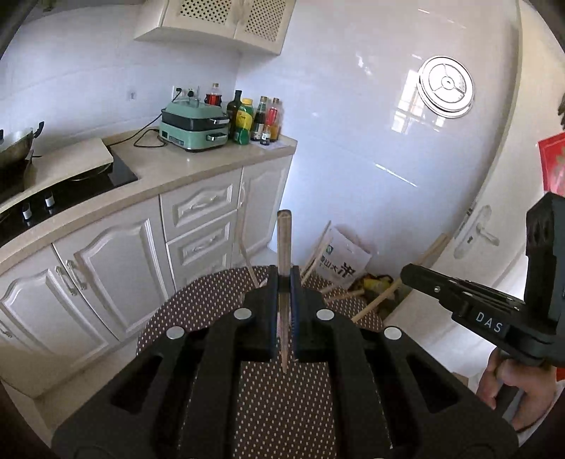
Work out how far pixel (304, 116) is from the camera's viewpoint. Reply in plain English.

Seen from the camera, pixel (304, 116) lies at a depth of 43 inches.

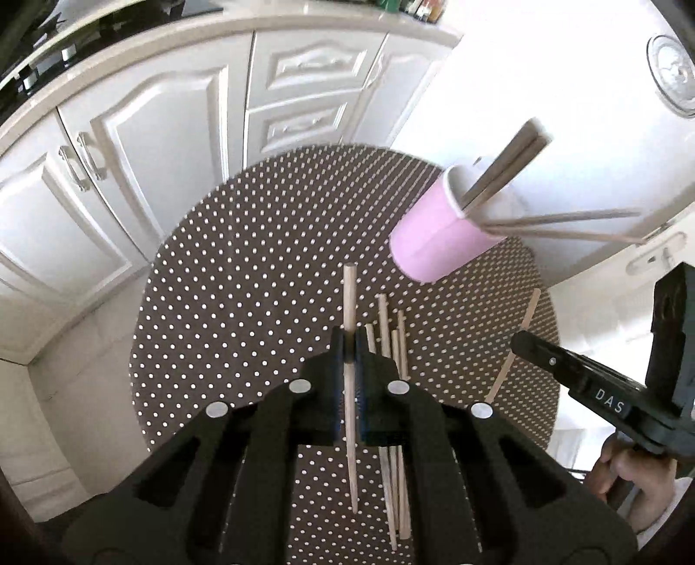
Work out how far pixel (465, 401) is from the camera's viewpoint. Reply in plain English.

Seen from the camera, pixel (465, 401) lies at a depth of 10 inches.

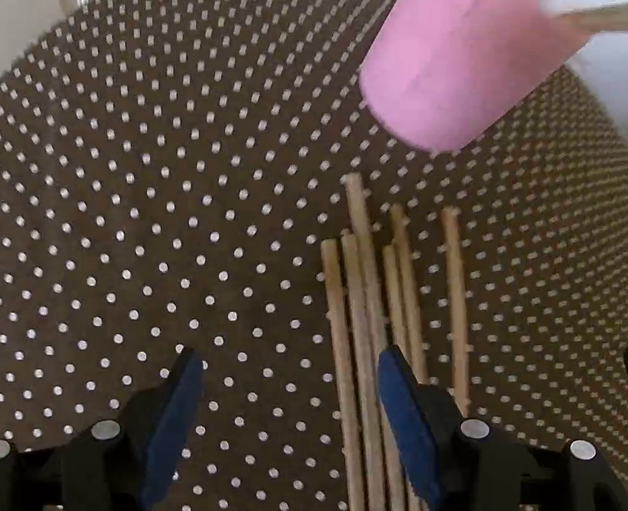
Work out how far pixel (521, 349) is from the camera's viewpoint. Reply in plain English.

Seen from the camera, pixel (521, 349) lies at a depth of 7 inches.

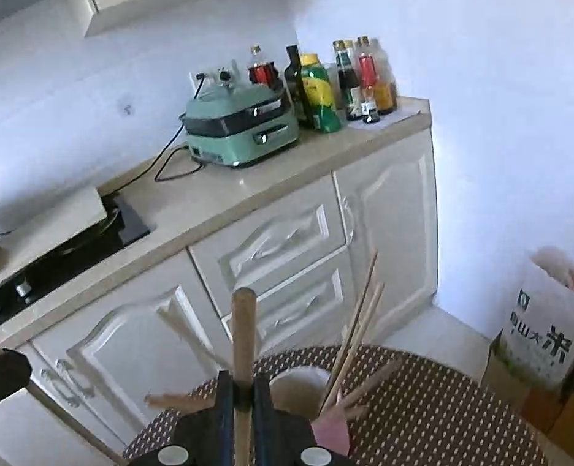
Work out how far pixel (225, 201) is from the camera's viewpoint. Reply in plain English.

Seen from the camera, pixel (225, 201) lies at a depth of 33 inches.

